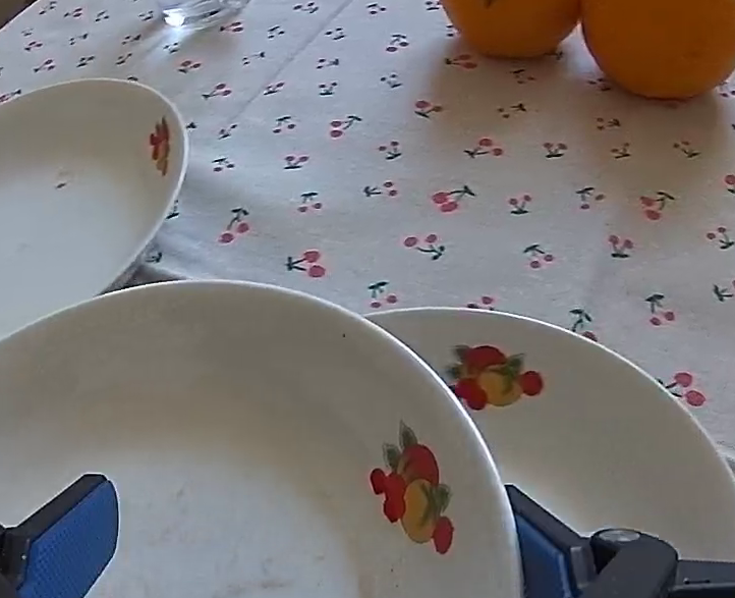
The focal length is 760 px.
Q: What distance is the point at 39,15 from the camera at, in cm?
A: 51.5cm, roughly.
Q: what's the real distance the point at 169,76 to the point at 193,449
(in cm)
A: My estimate is 30.5cm.
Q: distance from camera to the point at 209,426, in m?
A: Looks like 0.168m.
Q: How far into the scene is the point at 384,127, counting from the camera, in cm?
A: It's roughly 35.3cm from the lens.
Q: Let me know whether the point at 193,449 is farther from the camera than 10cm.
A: yes
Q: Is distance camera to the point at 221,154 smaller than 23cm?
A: no
